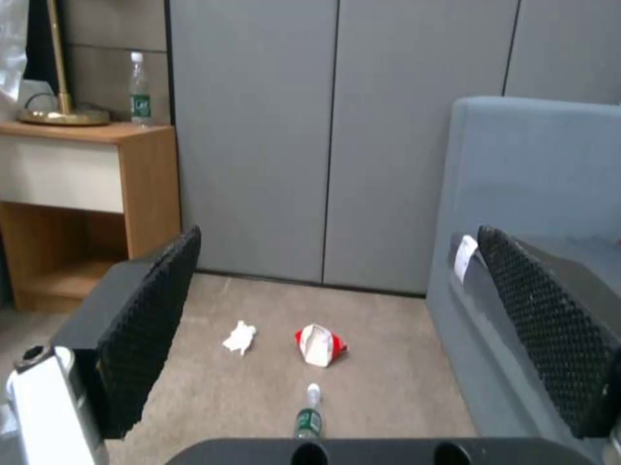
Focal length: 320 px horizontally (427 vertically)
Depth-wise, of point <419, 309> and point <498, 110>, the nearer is point <498, 110>.
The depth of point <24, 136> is 82 centimetres.
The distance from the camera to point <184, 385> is 72 centimetres.
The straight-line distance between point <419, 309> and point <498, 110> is 53 centimetres.
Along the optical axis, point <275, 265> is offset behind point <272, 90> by 19 centimetres.
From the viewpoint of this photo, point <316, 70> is 99 centimetres away.
